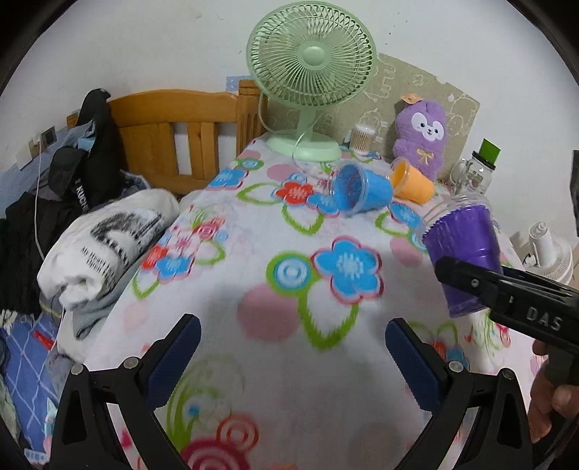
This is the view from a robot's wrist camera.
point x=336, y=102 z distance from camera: 33 cm
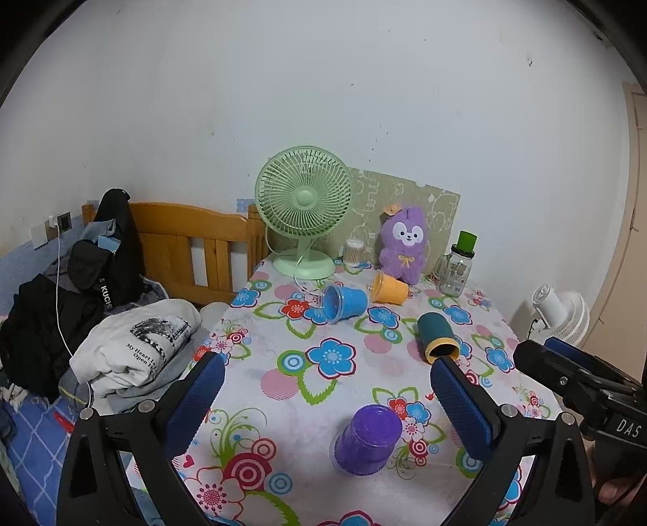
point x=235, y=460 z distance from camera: 22 cm
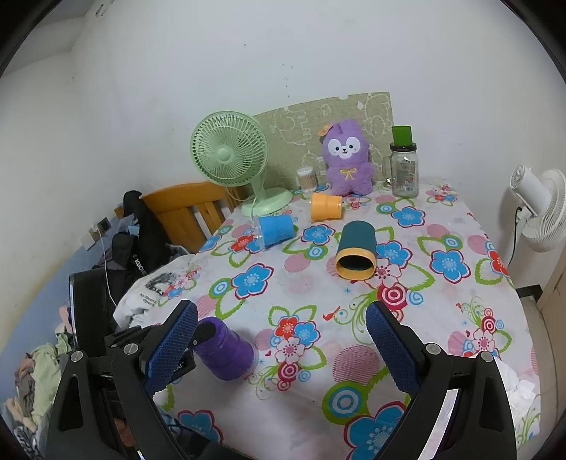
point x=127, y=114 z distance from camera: 72 cm
